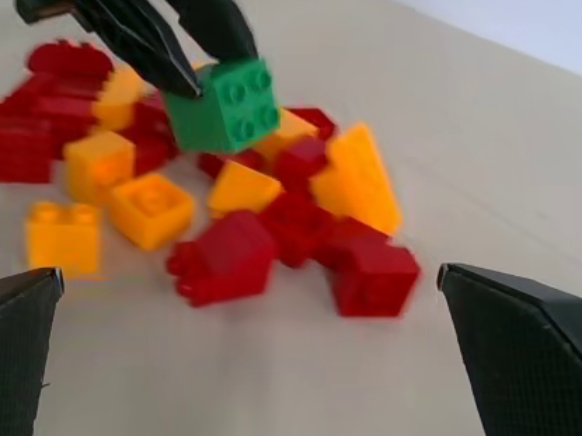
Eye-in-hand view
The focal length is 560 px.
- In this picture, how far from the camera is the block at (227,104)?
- 9.4 in, roughly.
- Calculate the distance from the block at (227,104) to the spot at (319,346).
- Roughly 4.4 in.
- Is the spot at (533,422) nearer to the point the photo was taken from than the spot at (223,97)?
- Yes
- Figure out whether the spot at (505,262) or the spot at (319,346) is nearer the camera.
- The spot at (319,346), I think.
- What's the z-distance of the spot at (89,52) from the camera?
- Approximately 14.4 in.
